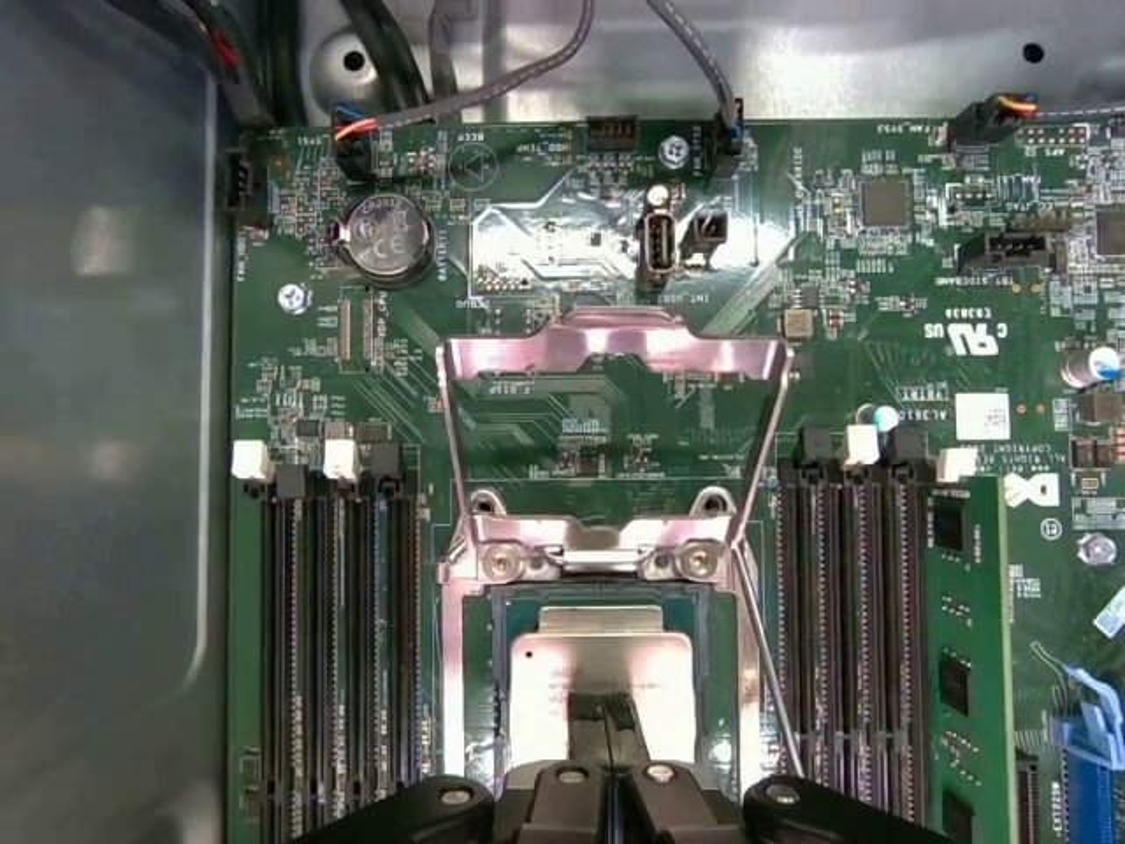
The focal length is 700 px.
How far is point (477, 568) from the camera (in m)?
0.164
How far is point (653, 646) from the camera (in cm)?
15.9
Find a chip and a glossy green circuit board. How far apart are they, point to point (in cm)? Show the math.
Chip: pixel (885, 201), depth ~ 17.1 cm
Glossy green circuit board: pixel (849, 215), depth ~ 17.1 cm
Difference across the image ~ 0.9 cm
Depth difference = 17.1 - 17.1 = 0.0 cm
Total distance = sqrt(difference across the image**2 + depth difference**2) = sqrt(0.9**2 + 0.0**2) = 0.9 cm
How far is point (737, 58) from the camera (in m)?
0.188
